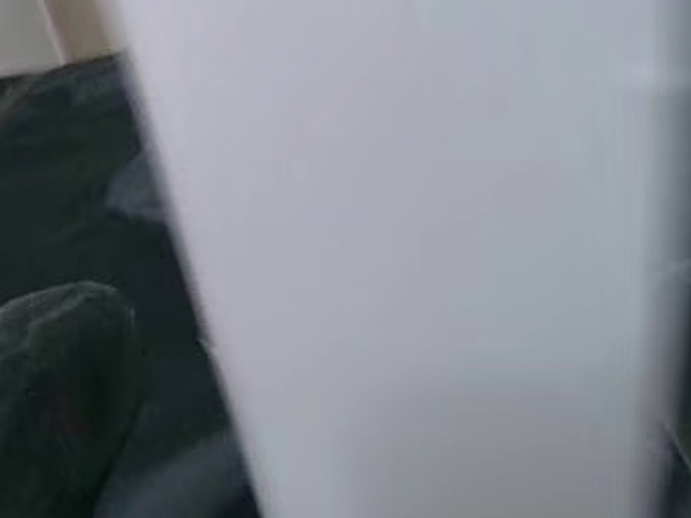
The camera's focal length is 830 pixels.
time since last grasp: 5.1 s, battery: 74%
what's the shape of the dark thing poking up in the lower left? it has a rounded, blunt top, a bit like a fingertip.
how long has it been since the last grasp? 5.1 s
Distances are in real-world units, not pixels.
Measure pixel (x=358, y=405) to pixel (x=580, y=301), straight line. Roughly 22 millimetres.
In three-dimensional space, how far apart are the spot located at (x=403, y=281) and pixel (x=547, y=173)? Around 15 millimetres.
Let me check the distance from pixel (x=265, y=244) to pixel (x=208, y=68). Approximately 16 millimetres.
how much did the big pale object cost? i can't tell its price from a photo.
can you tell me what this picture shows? it's a blurry close-up of a big plain pale surface filling most of the view, with dark, fabric-like stuff behind it on the left.
